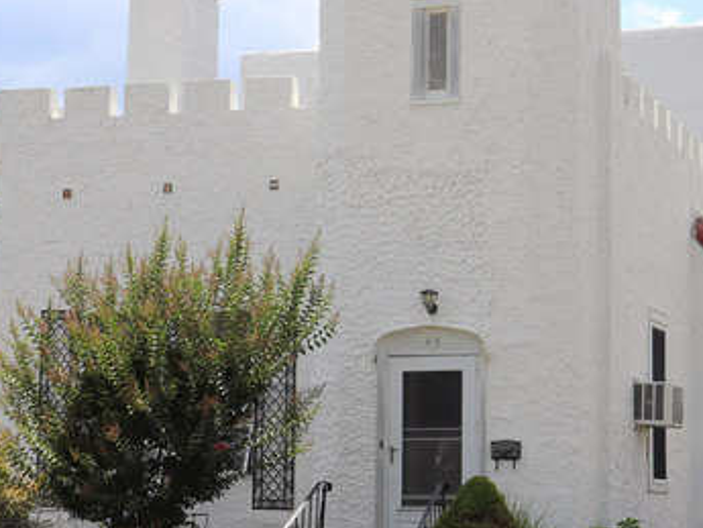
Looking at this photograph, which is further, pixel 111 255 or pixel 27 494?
pixel 111 255

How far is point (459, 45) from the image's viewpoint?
16456 millimetres

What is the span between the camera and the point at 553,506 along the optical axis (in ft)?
50.8

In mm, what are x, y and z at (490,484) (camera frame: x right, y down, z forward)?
(1153, 1831, 13267)

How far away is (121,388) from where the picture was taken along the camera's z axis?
14091 millimetres

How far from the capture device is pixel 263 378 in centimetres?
1437

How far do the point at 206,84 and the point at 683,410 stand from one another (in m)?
7.05

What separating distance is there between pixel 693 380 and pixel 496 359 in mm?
5227

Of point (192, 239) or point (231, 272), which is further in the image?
point (192, 239)

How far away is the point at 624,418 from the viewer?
54.4ft

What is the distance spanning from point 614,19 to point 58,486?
7883 millimetres

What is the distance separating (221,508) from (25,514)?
2.74 meters

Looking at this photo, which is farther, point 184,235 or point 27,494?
point 184,235

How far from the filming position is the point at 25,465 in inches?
584

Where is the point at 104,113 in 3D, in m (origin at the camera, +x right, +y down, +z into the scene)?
(-2.80, -1.72, 18.48)

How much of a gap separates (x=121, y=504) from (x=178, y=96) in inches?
226

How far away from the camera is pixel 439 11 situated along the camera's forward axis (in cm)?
1664

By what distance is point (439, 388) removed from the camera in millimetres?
16128

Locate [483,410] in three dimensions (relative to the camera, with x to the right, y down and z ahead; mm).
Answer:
(1316, 1458, 15857)

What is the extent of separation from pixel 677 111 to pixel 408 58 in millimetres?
6815

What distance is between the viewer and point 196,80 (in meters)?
19.3
